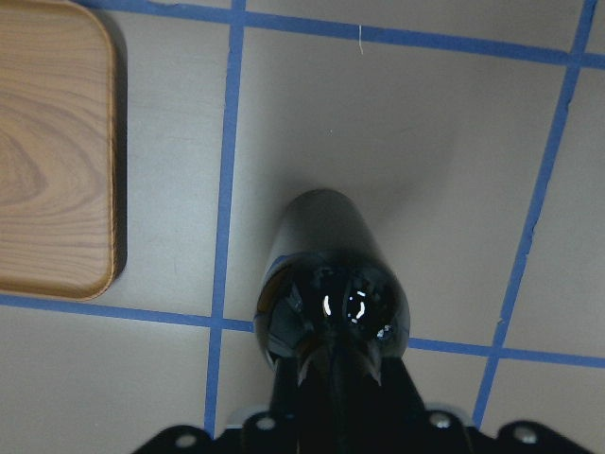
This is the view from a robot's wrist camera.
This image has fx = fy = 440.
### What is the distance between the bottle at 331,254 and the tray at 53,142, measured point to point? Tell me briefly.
Taking depth into account, the bottle at 331,254 and the tray at 53,142 are 25.4 cm apart.

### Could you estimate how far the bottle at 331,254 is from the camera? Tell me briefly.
In camera coordinates, the bottle at 331,254 has a depth of 19.8 cm.

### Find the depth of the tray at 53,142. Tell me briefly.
The camera sees the tray at 53,142 at a depth of 33.0 cm.

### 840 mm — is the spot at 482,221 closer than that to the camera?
yes

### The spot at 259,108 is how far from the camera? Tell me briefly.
From the lens, the spot at 259,108 is about 32.4 cm away.

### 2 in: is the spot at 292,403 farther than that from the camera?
yes

